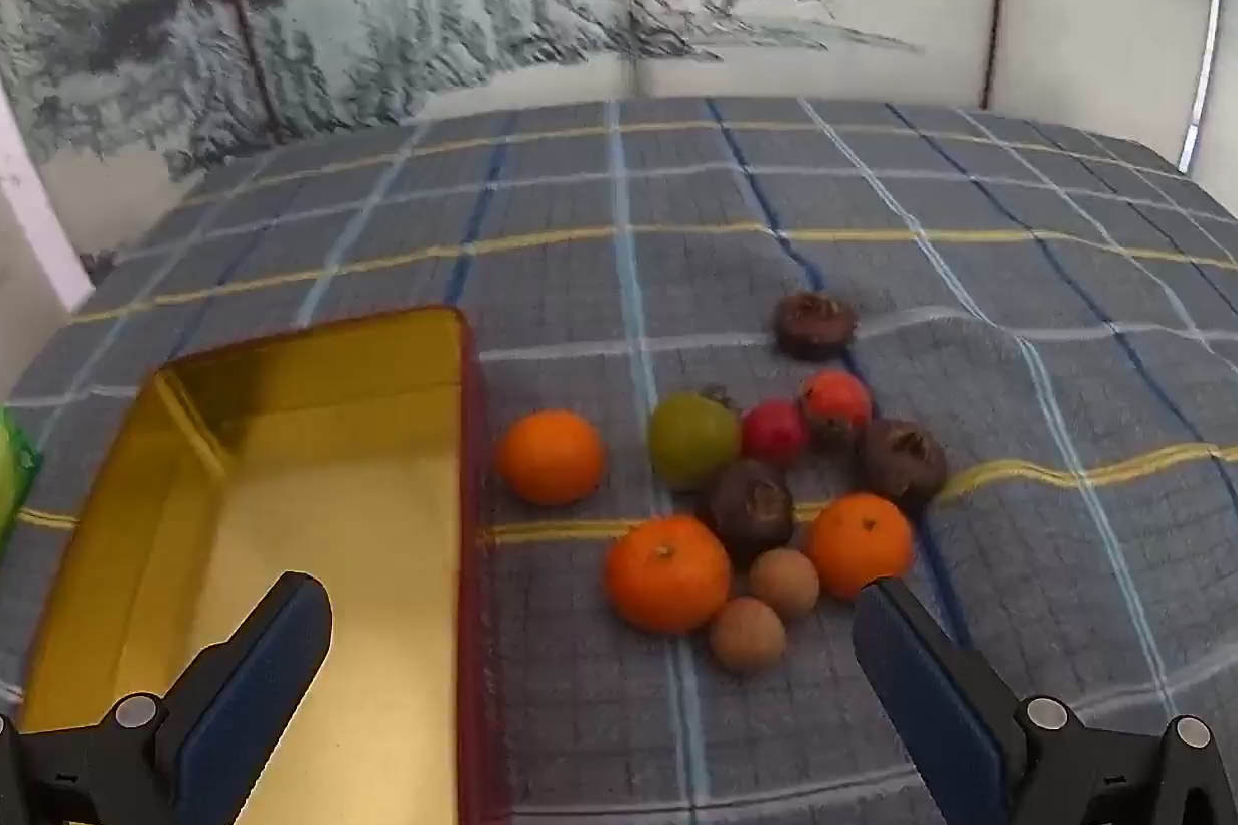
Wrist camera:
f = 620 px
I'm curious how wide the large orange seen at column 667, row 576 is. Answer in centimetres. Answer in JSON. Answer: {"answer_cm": 4.5}
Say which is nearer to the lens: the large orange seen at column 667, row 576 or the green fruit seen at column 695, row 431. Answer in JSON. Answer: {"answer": "large orange"}
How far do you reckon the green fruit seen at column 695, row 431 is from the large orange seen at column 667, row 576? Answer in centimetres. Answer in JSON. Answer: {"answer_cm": 7.0}
